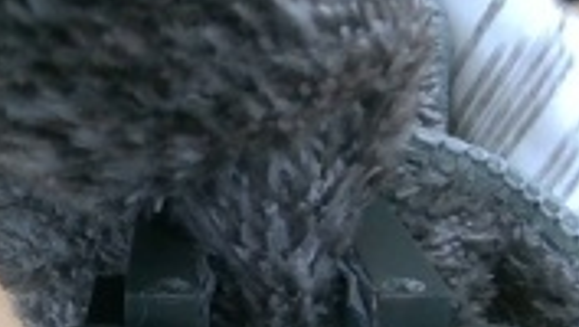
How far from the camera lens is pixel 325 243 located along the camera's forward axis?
0.274ft

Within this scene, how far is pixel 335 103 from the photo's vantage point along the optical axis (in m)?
0.081

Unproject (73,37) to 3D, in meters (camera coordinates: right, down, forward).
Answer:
(-0.022, -0.013, 0.070)

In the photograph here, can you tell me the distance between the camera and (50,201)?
9.0 cm

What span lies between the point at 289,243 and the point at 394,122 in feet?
0.062

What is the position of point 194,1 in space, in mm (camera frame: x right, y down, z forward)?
(-10, -16, 72)

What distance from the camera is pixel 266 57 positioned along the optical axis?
76 millimetres

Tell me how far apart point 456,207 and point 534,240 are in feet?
0.047

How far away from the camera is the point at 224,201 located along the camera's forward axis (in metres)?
0.083

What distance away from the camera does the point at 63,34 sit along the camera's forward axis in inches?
2.75

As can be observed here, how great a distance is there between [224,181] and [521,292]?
0.063 meters

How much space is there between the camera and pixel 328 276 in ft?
0.274

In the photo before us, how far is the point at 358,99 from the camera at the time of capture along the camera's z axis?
83mm

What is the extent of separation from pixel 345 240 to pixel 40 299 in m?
0.049

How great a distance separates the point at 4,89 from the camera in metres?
0.073

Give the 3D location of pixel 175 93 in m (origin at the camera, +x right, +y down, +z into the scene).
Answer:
(-0.012, -0.008, 0.076)
